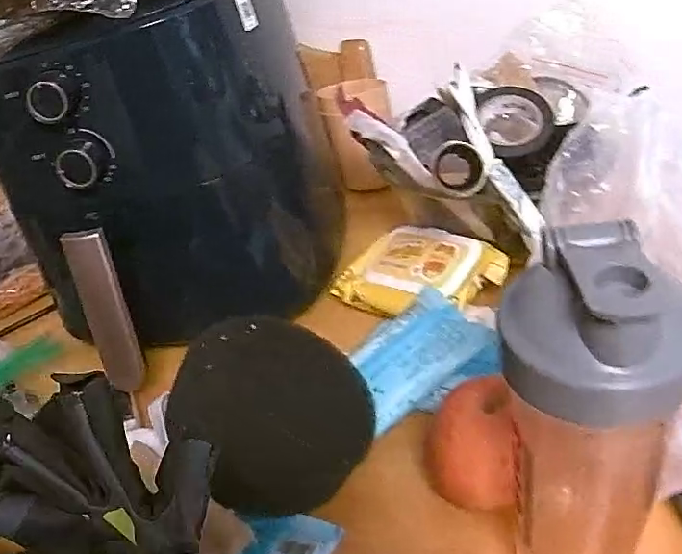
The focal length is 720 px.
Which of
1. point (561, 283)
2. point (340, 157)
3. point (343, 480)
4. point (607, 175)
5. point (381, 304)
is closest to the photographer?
point (561, 283)

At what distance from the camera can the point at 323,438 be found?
40.5 centimetres

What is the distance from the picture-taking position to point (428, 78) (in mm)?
782

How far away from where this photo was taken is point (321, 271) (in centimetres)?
59.7

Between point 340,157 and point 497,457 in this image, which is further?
point 340,157

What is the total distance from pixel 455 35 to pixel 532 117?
274 millimetres

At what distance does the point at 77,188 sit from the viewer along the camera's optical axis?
1.585 ft

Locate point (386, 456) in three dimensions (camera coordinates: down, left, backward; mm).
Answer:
(112, -30, -450)

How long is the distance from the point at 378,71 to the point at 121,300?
1.416 ft

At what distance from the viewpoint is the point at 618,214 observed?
44.9cm

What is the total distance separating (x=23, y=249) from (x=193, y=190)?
1.106 feet

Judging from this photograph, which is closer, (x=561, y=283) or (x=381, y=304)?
(x=561, y=283)

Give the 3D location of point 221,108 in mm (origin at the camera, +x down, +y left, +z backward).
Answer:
(-116, 77, -481)

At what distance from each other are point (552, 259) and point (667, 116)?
0.23 meters

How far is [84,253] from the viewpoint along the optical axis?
1.533 feet

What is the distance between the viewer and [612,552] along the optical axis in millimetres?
318

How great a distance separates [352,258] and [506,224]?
15.3 cm

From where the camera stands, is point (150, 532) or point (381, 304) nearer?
point (150, 532)

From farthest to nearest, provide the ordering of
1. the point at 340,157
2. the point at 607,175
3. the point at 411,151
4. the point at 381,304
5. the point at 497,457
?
the point at 340,157, the point at 381,304, the point at 411,151, the point at 607,175, the point at 497,457

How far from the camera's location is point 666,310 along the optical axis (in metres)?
0.23

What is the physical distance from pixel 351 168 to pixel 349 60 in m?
0.13

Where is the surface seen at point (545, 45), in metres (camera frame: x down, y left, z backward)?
(-0.212, -0.192, -0.618)

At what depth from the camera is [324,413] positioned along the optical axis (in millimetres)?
418
